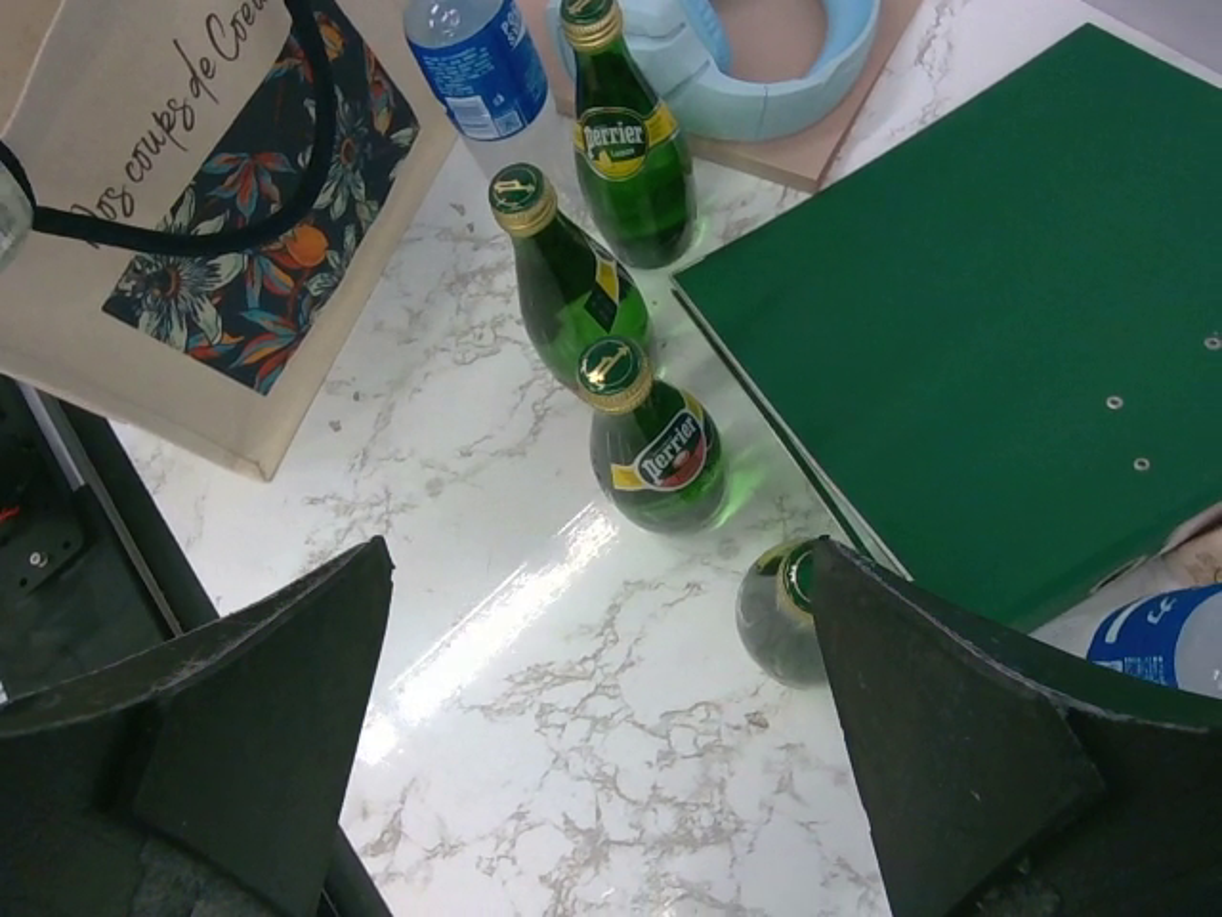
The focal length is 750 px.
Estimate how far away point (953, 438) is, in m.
0.37
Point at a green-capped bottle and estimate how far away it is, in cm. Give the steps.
Position in the image: (634, 161)
Edge pixels: (576, 137), (676, 126)
Apparent size = sqrt((676 - 576)^2 + (137 - 126)^2) = 101 px
True size: about 5.6 cm
Depth = focal length * true size / apparent size = 750 * 5.6 / 101 = 41.6 cm
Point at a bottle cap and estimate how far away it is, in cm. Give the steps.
Position in the image: (613, 367)
Edge pixels: (615, 337), (615, 413)
Apparent size = 413 - 337 = 76 px
True size: about 2.9 cm
Depth = focal length * true size / apparent size = 750 * 2.9 / 76 = 28.6 cm
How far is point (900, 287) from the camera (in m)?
0.43
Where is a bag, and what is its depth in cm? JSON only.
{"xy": [172, 115], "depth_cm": 37.5}
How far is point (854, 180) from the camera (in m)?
0.48
